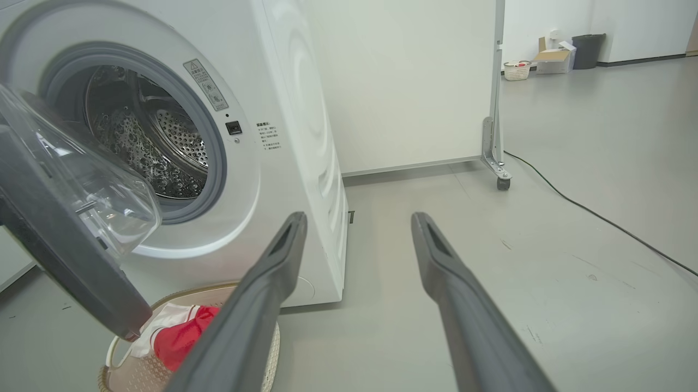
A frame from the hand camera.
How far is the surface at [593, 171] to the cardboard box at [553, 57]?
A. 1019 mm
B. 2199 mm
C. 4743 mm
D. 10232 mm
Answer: B
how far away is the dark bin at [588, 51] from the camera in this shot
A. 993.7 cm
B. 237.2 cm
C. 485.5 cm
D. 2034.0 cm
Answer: B
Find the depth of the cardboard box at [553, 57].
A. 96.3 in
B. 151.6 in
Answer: A
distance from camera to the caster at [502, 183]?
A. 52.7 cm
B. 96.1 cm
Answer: B
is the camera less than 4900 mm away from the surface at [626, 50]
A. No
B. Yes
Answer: B
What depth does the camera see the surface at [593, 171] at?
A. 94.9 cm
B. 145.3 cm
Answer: A
